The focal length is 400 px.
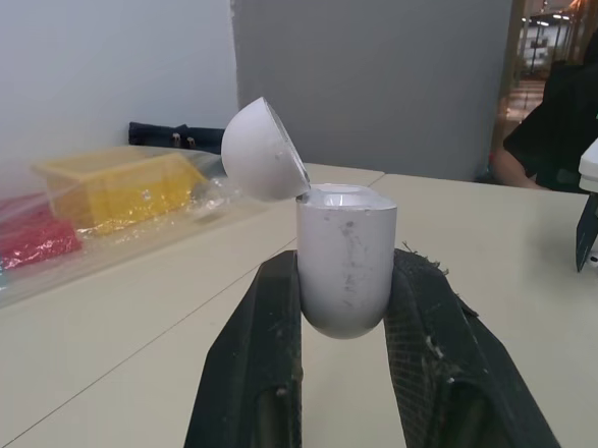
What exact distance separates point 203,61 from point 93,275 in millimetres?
570

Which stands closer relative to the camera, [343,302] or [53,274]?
[343,302]

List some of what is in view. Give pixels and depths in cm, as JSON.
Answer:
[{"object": "case", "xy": [345, 257], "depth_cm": 7.5}]

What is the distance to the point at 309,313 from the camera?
0.083m

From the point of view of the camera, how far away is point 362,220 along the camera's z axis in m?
0.074

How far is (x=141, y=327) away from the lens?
0.312 meters

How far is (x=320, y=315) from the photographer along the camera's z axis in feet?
0.266

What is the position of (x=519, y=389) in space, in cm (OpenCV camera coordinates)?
(3.3, 2.5, 5.8)

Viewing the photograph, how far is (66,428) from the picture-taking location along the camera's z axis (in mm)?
224

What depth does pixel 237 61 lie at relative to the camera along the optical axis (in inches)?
35.41

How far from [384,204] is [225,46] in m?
0.886

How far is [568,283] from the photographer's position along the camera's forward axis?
339mm

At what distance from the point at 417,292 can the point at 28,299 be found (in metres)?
0.392

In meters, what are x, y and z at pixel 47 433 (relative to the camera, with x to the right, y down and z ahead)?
(-0.139, 0.116, 0.221)

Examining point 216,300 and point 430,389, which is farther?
point 216,300

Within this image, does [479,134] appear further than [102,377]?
Yes

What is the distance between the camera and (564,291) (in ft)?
1.075
